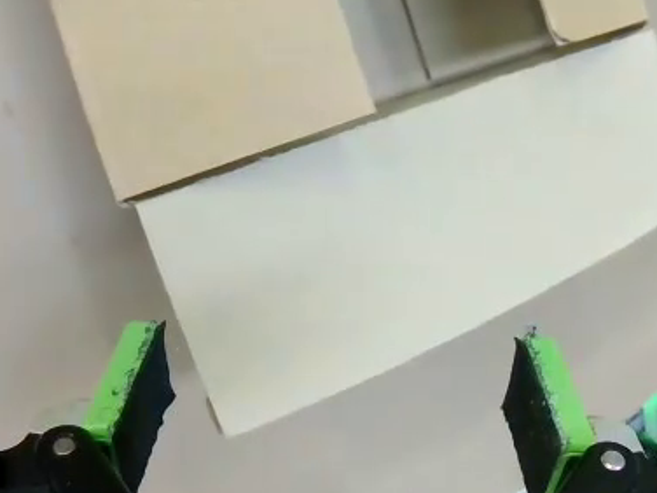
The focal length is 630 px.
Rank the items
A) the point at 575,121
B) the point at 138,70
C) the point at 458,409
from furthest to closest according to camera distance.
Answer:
1. the point at 458,409
2. the point at 575,121
3. the point at 138,70

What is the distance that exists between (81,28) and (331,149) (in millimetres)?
135

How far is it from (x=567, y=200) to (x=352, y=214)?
139mm

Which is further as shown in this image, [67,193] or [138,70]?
[67,193]

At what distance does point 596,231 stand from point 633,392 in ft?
0.927

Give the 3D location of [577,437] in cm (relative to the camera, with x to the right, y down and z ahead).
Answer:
(4.8, 3.7, 11.3)

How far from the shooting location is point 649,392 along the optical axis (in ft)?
1.898

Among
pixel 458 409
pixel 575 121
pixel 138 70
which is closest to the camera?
pixel 138 70

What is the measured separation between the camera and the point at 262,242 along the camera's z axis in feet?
1.001

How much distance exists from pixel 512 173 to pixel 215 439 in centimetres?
26.2

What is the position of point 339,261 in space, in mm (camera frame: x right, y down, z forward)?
(6, 8, 319)

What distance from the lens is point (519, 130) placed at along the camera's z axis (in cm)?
35.2

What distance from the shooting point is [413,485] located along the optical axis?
48.4 cm

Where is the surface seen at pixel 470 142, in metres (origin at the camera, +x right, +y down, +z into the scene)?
(0.079, -0.056, 0.342)

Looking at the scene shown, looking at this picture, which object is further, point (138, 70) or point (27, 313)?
point (27, 313)

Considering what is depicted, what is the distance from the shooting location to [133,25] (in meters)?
0.263

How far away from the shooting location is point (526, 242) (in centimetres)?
35.5

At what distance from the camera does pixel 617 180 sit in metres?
0.378

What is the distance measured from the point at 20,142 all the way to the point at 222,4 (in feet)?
0.557

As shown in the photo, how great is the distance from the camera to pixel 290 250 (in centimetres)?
31.0

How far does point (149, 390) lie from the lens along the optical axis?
0.441 ft

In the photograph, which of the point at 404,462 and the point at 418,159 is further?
the point at 404,462
